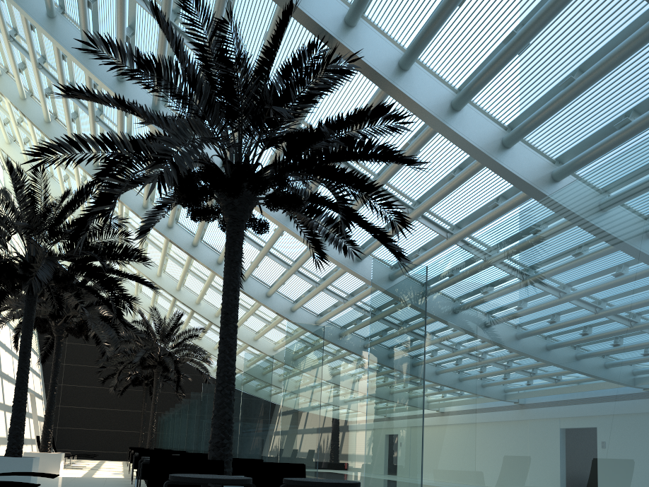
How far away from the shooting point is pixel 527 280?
3.98m

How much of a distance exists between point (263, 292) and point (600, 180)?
57.4ft

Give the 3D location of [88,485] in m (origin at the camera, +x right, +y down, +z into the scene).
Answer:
(-5.47, 5.55, 13.48)

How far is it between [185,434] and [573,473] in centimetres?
1885

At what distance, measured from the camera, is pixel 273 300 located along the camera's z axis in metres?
20.6

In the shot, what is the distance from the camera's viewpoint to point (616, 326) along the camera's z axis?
316 centimetres

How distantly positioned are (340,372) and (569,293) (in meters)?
3.91

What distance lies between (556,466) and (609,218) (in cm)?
139

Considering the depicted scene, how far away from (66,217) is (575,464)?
506 inches

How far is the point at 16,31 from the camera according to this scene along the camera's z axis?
57.6 feet

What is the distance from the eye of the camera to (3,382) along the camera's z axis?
2159 centimetres

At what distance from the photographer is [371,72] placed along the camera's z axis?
942 centimetres

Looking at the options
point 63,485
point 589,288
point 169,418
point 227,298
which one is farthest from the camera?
point 169,418

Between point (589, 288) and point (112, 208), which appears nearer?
point (589, 288)

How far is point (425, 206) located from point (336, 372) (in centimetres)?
552

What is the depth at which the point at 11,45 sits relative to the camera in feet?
58.0

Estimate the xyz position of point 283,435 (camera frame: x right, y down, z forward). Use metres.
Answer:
(-0.50, 2.36, 7.34)

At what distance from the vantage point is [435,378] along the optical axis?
487 cm

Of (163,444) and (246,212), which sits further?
(163,444)

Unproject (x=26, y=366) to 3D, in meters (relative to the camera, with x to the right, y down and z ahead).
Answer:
(-6.09, 2.49, 12.32)

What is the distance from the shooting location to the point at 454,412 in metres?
4.50

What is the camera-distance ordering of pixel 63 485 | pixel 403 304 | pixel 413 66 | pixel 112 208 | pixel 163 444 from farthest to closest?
1. pixel 163 444
2. pixel 63 485
3. pixel 413 66
4. pixel 112 208
5. pixel 403 304

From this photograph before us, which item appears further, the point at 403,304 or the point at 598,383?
the point at 403,304
